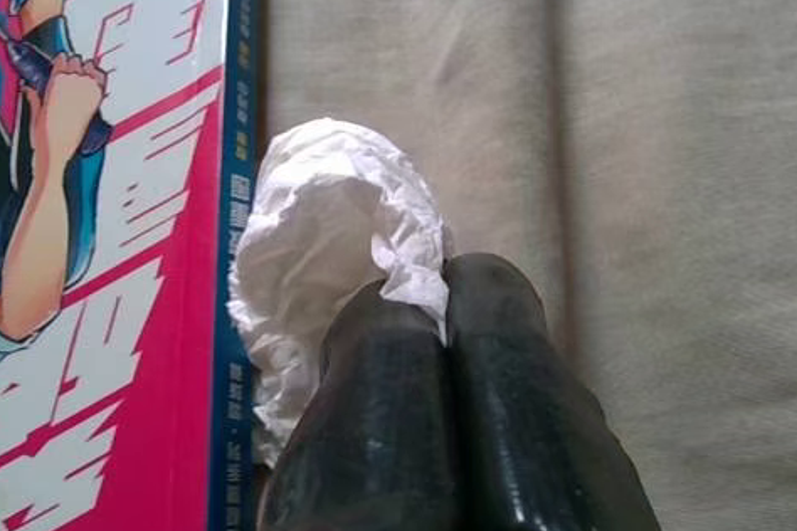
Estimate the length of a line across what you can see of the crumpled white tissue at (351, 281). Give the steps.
True size ~ 3.4 cm
Endpoints: (229, 307), (443, 262)
Size in the image = sqrt((443 - 229)**2 + (307 - 262)**2) = 219 px
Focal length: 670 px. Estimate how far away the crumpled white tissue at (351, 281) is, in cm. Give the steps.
Depth = focal length * true size / size in the image = 670 * 3.4 / 219 = 10.4 cm
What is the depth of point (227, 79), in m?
0.123
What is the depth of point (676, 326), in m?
0.110
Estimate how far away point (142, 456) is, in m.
0.097
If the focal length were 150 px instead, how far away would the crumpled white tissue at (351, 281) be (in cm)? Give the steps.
Depth = focal length * true size / size in the image = 150 * 3.4 / 219 = 2.3 cm
